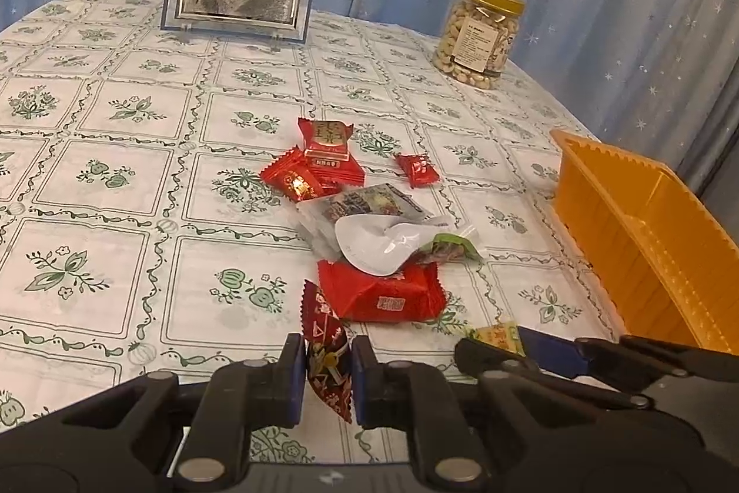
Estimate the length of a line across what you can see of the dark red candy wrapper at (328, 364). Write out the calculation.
Real size ≈ 4.4 cm
Endpoints: (319, 290), (334, 412)
Apparent size = √((334 - 319)² + (412 - 290)²) = 123 px
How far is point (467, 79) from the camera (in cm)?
55.3
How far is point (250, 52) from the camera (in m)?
0.449
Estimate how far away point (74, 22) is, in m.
0.433
